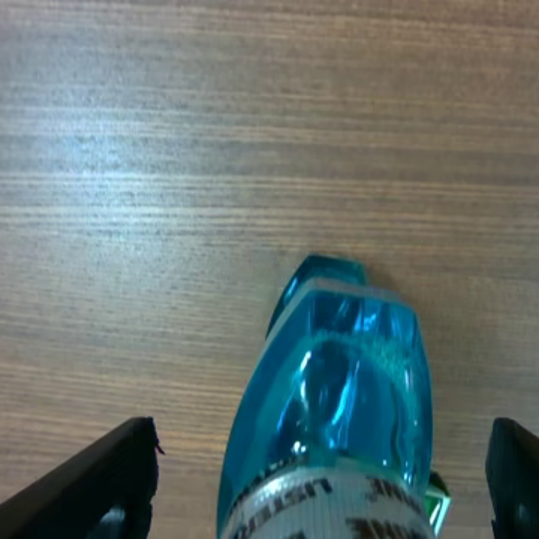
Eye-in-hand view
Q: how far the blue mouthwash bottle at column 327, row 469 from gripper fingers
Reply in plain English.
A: The straight-line distance between the gripper tips and the blue mouthwash bottle at column 327, row 469 is 2.3 cm.
